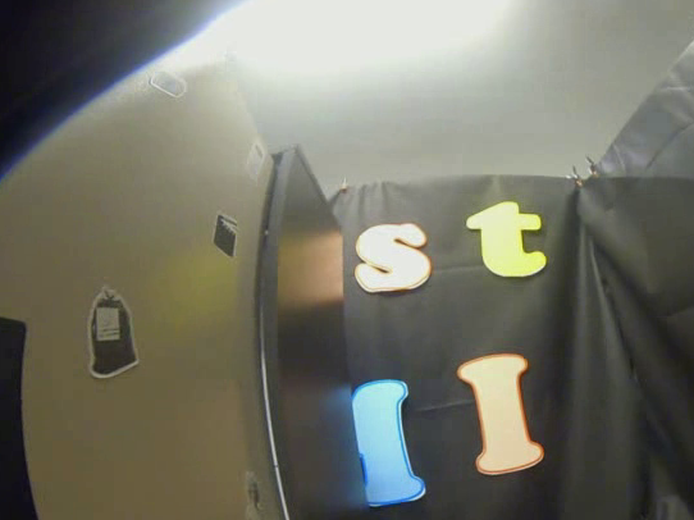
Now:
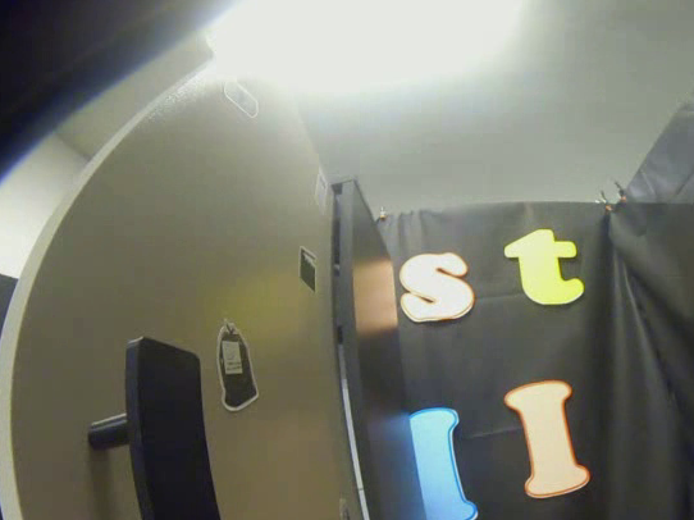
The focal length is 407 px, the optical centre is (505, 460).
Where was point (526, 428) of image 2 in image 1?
[479, 402]
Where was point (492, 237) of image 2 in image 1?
[455, 209]
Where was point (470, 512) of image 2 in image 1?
[417, 489]
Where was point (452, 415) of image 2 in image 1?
[402, 388]
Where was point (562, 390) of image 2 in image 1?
[518, 363]
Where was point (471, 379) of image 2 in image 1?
[424, 351]
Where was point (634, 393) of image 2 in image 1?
[593, 370]
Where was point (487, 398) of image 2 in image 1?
[439, 371]
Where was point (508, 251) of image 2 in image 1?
[471, 223]
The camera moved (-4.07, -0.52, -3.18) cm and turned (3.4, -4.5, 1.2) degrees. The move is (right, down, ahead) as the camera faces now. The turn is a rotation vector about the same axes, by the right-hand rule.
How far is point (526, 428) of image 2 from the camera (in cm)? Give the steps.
Same point in image 1: (479, 402)
Lens distortion: too large to triangulate
Estimated depth ≈ 96.8 cm
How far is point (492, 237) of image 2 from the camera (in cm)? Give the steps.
Same point in image 1: (455, 209)
Lens distortion: too large to triangulate
Estimated depth ≈ 95.2 cm
